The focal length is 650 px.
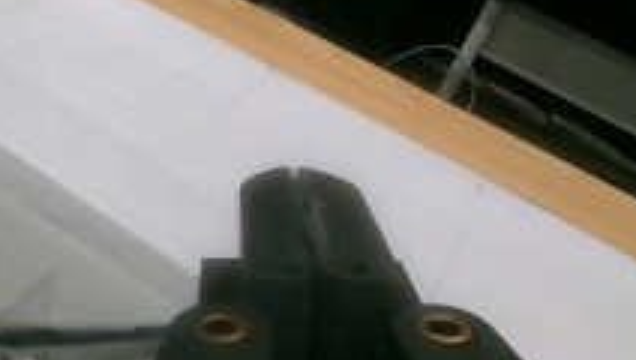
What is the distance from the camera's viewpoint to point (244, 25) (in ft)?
1.38

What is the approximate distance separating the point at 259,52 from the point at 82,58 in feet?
0.41

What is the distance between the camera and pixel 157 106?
0.955ft

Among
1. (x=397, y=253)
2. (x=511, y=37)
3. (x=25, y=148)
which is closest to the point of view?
(x=25, y=148)

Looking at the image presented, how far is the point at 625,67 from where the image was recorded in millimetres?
1534

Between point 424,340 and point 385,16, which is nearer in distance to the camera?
point 424,340

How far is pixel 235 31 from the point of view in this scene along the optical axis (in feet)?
1.35

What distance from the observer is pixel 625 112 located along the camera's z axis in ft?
5.18

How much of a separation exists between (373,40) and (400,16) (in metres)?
0.10

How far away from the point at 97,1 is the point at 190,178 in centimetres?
14.4

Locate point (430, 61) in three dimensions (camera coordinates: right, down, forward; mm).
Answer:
(278, -299, 1712)

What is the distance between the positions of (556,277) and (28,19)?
0.28 metres

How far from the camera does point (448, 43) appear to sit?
1.65 metres

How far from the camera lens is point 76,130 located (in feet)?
0.85

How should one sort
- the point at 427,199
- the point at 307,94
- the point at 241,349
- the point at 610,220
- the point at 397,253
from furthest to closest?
the point at 610,220 > the point at 307,94 > the point at 427,199 > the point at 397,253 > the point at 241,349

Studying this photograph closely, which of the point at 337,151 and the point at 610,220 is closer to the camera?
the point at 337,151

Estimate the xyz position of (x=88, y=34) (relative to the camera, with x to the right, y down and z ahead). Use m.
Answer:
(-0.115, -0.073, 0.318)

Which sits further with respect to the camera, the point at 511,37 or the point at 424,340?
the point at 511,37

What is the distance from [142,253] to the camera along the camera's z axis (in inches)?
8.73

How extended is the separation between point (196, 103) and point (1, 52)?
0.09 m

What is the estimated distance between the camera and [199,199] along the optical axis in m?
0.25

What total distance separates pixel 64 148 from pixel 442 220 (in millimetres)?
164

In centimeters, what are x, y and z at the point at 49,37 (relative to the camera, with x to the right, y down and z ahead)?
(-13.0, -6.9, 30.6)
